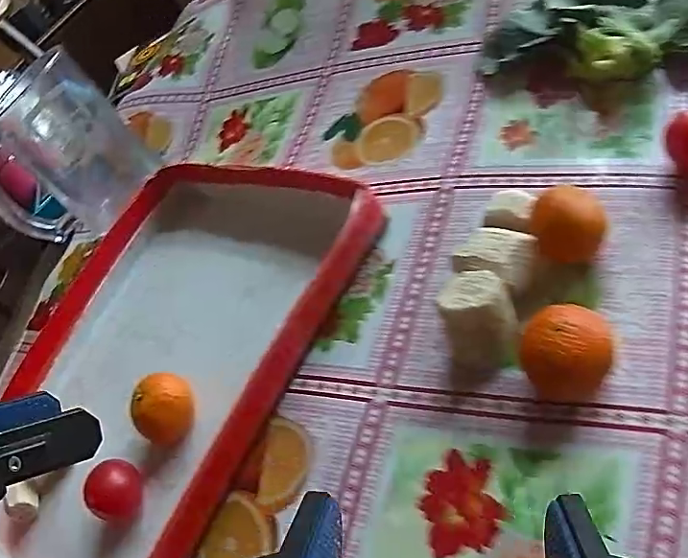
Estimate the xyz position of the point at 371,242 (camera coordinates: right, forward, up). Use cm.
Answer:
(1.4, 31.2, 2.0)

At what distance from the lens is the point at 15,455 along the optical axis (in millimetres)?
170

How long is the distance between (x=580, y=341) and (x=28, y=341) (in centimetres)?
42.8

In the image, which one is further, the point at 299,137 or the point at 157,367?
the point at 299,137

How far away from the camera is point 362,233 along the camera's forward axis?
289mm

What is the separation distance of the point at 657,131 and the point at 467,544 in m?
0.223

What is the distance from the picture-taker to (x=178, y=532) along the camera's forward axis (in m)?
0.230

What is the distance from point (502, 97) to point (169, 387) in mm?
248

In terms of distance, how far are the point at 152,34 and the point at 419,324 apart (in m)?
1.621

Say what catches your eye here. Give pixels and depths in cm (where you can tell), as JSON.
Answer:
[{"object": "red-rimmed white tray", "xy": [270, 387], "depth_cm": 26.2}, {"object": "clear glass pitcher", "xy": [59, 146]}]

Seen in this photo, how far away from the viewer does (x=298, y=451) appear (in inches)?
10.02

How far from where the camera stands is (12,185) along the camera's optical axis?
0.556 metres

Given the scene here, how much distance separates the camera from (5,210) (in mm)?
408

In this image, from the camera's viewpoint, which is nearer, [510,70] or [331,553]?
[331,553]

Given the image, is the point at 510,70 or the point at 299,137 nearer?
the point at 510,70

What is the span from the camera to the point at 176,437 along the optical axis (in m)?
0.282

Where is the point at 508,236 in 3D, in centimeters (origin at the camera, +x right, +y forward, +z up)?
(6.7, 23.5, 1.8)

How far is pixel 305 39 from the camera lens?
456mm
